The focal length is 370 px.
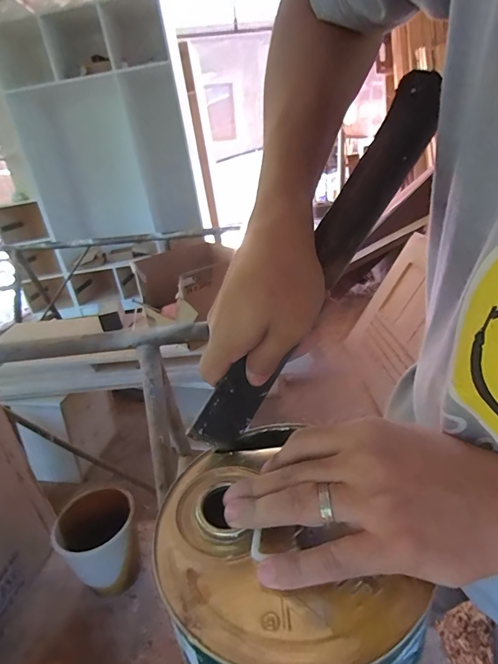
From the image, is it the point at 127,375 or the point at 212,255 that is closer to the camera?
the point at 127,375

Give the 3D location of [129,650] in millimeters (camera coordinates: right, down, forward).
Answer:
(-110, 292, 342)

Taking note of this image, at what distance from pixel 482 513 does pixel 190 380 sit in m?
1.31

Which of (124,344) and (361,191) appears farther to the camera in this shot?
(124,344)

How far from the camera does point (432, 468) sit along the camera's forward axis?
0.20 meters

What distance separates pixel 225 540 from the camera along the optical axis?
8.92 inches

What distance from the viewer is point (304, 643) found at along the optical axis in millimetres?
170

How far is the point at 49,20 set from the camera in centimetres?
201.6

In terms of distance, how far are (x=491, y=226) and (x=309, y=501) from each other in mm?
169

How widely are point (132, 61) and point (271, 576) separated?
2.89 m

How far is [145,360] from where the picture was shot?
2.858 ft

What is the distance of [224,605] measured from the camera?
0.619 feet

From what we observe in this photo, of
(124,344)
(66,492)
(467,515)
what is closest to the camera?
(467,515)

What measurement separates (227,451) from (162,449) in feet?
2.08

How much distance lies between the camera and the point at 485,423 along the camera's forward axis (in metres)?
0.21

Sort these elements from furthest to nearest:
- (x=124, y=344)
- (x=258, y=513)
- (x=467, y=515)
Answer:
(x=124, y=344) → (x=258, y=513) → (x=467, y=515)

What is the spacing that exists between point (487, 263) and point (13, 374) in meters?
1.49

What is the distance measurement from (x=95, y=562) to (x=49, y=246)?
2.25 metres

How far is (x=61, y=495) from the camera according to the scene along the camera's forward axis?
4.857 feet

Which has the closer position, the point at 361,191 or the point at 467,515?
the point at 467,515

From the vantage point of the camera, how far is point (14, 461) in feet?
1.29

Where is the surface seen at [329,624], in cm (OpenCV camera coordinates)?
(3.8, 13.8, 17.7)

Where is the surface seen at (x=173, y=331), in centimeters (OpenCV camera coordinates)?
(-17.3, -0.1, 86.0)
